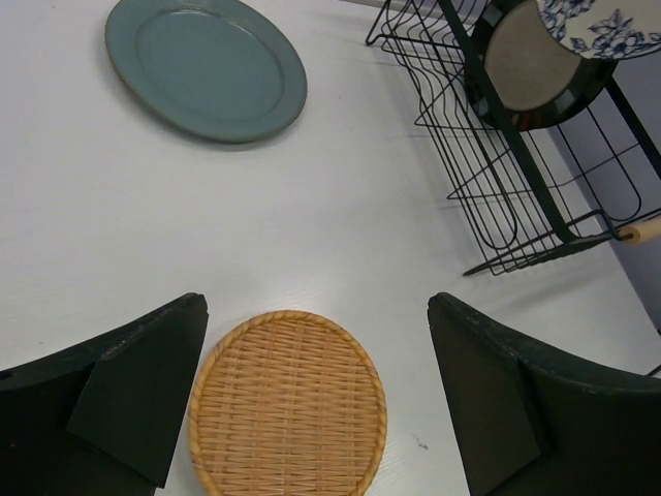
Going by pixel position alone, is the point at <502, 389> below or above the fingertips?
below
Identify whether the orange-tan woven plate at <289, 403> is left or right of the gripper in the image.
left
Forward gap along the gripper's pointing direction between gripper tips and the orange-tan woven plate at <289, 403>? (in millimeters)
38 mm
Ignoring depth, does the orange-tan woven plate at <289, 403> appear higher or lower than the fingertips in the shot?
lower
